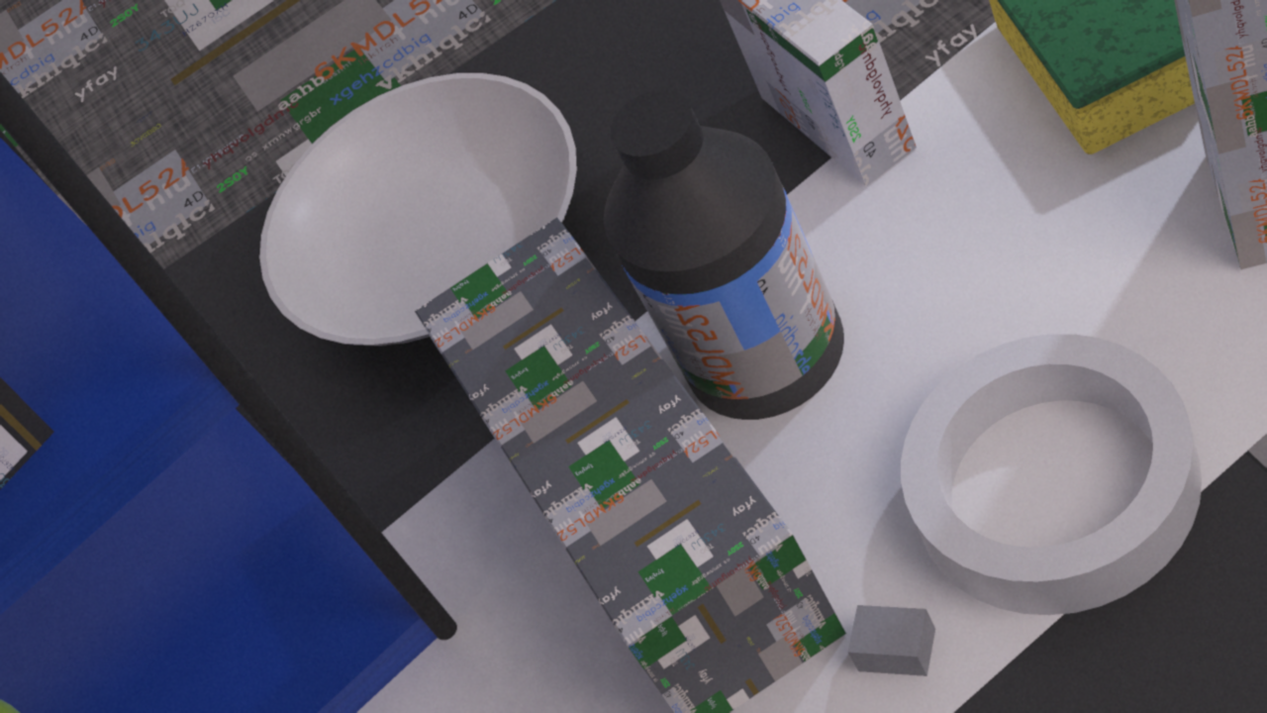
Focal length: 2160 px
How far is the block located at (892,640) from me, looking through this camera? Give it in inches. A rough figure will do. Don't use digits.

Twenty-nine inches

Estimate depth: the point at (120,500). Give it in inches. A rough figure will do. Don't use digits.

Twenty-seven inches

Which is closer to the camera if you compare the bottle located at (720,260) and the bowl located at (412,203)?

The bottle

Distance from the point at (536,450) to the bottle located at (720,260)? Give it in inches. A rough figure will do. Don't use digits.

Four inches

How much farther off is the point at (272,169) than the point at (1262,453)? Give it in inches. A rough figure will do. Don't use digits.

Twenty-two inches

what's the real distance the block located at (892,640) to the bowl located at (412,203)
Give it in inches. A rough figure will do. Don't use digits.

Thirteen inches

